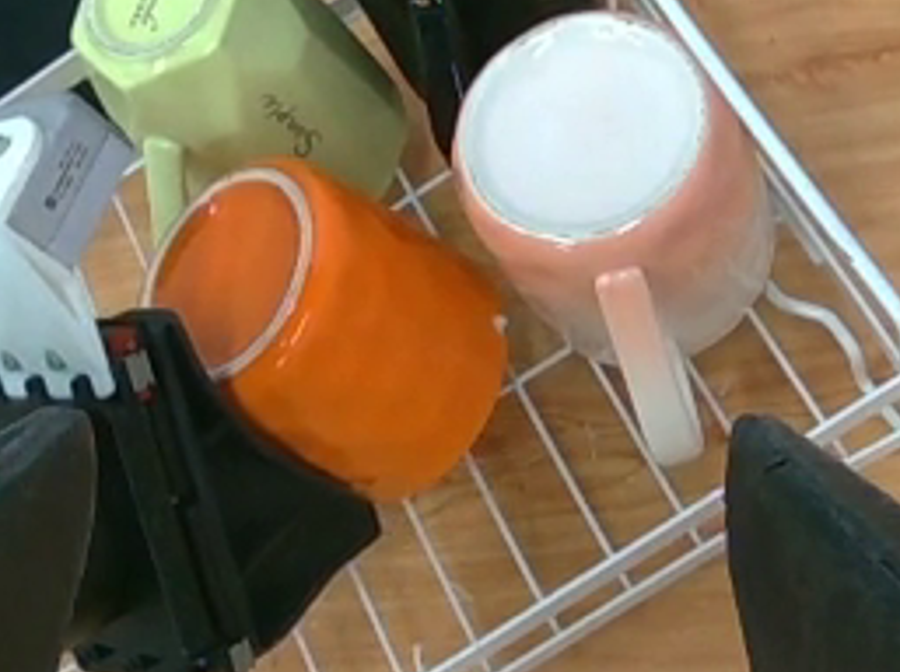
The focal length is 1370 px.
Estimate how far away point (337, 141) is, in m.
0.457
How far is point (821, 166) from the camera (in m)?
0.503
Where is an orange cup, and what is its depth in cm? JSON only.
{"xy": [351, 334], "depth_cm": 37.8}
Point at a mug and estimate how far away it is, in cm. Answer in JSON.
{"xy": [607, 173], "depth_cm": 37.7}
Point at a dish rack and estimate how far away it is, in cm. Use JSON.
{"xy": [555, 526], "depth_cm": 48.6}
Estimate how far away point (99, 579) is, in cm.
33.3
